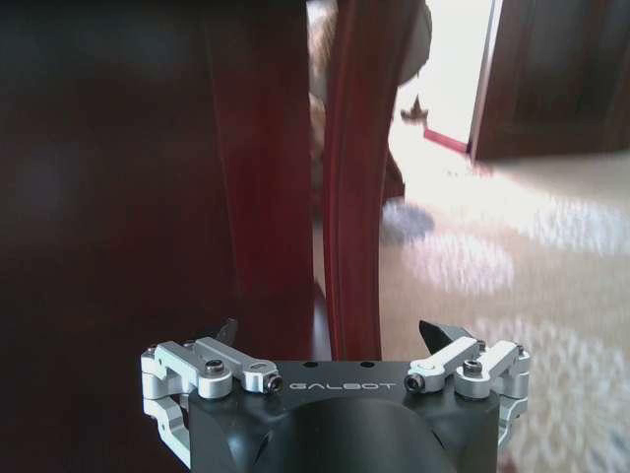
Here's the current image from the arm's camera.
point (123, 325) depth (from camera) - 0.8 m
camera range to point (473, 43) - 1.8 m
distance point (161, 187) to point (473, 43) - 1.8 m
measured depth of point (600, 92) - 1.8 m
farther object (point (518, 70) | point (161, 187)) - point (518, 70)
